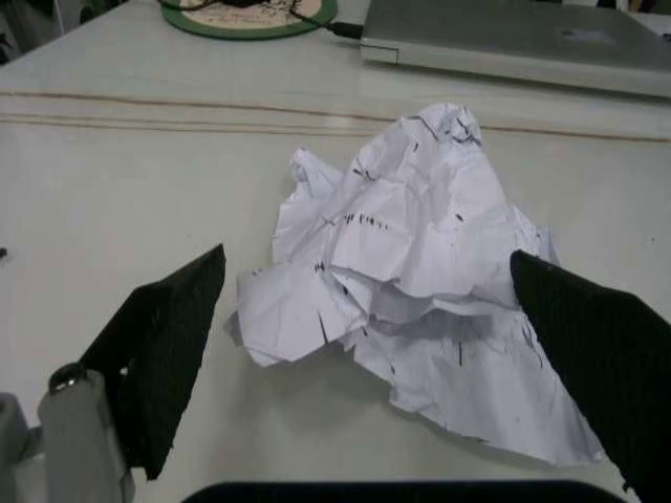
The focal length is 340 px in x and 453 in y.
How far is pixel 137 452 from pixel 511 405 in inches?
4.70

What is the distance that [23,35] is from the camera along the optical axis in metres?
1.841

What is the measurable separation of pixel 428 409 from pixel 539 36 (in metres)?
0.341

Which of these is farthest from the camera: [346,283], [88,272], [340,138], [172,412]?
[340,138]

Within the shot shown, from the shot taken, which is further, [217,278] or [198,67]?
[198,67]

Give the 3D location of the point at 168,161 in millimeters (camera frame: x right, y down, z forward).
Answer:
(-106, -43, 215)

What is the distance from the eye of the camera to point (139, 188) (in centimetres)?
19.8

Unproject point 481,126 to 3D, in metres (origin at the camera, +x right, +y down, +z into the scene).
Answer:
(0.111, -0.071, 0.254)

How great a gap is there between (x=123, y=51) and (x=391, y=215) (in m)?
0.329

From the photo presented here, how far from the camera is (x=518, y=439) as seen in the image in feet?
0.389

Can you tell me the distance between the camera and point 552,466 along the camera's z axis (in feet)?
0.384

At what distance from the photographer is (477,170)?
153mm

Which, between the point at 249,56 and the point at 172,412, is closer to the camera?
the point at 172,412

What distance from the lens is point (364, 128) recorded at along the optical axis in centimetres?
24.8

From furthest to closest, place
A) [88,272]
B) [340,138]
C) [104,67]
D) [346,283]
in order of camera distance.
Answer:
1. [104,67]
2. [340,138]
3. [88,272]
4. [346,283]

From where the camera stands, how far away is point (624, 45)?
1.070 feet

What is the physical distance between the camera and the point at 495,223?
5.46 inches

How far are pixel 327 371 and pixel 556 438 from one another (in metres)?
0.084

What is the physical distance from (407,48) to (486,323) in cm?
23.6

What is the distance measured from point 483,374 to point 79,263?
0.185 m

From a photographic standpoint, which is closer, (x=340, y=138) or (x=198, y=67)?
(x=340, y=138)

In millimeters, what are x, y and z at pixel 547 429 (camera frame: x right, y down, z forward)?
(77, 48, 121)

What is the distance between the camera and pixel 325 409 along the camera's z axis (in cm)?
12.5
